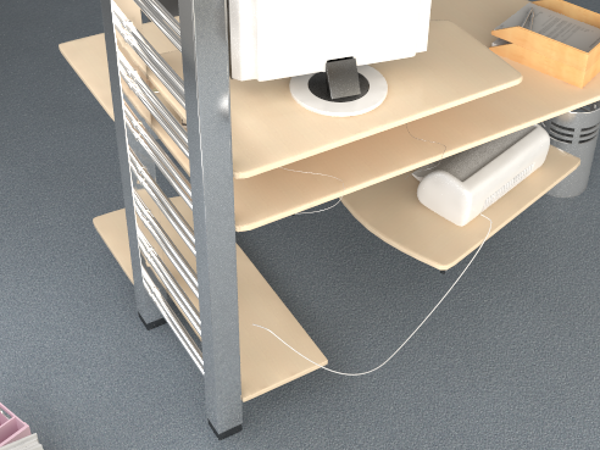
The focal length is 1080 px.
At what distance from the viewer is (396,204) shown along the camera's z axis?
3.30 meters

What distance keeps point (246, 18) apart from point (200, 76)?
0.34 metres

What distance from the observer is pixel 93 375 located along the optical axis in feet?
10.4

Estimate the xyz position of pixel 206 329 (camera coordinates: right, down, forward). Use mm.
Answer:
(-230, 259, 2746)

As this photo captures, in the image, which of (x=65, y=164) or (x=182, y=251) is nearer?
(x=182, y=251)

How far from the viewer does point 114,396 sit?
122 inches

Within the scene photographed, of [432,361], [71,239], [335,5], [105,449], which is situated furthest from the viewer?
[71,239]

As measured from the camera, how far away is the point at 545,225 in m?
3.66

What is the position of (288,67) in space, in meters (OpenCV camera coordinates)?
(-0.03, -0.38, 2.61)

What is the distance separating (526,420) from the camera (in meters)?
3.03

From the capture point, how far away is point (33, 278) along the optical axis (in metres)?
3.46

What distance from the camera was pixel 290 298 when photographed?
3.40 meters

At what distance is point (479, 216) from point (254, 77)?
0.98 m

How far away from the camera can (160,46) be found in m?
3.12

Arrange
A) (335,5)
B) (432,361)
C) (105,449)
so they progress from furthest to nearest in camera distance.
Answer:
(432,361) → (105,449) → (335,5)

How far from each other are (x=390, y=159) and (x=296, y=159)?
0.34 m

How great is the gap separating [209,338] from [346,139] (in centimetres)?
62

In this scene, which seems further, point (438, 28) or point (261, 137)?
point (438, 28)

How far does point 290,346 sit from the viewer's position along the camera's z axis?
2.90 meters

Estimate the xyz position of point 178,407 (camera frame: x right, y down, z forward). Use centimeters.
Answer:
(-33, 50, 308)

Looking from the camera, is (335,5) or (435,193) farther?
(435,193)

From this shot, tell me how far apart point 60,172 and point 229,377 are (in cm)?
134

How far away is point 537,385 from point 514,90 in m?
0.86
